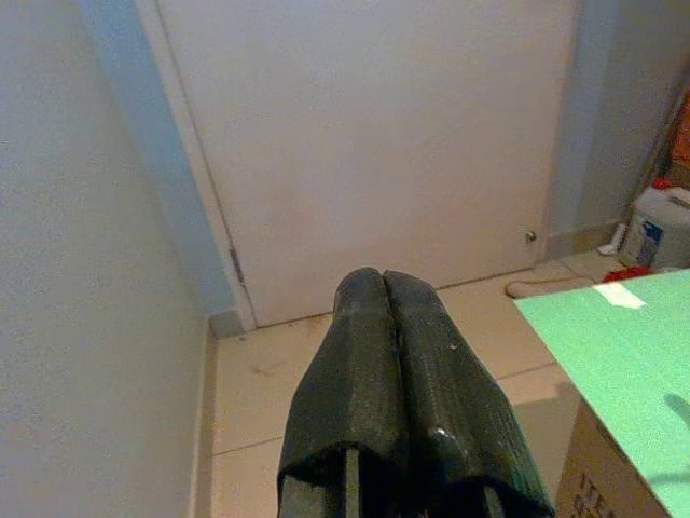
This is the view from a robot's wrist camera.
the point at (608, 404) distance from lens: 15 in
distance to the point at (243, 303) minus distance to the point at (202, 114): 10 in
the point at (177, 219) depth (from camera): 39 in
